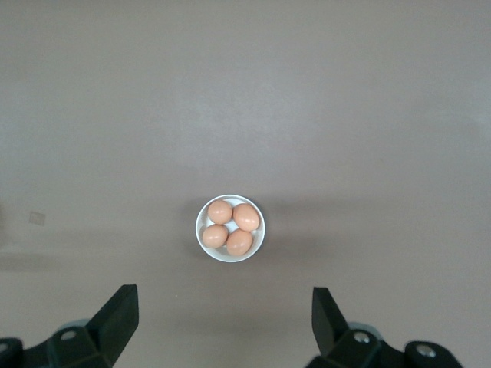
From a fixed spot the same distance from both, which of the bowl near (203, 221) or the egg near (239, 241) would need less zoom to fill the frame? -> The bowl
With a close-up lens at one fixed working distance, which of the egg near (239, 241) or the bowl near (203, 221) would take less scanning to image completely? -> The egg
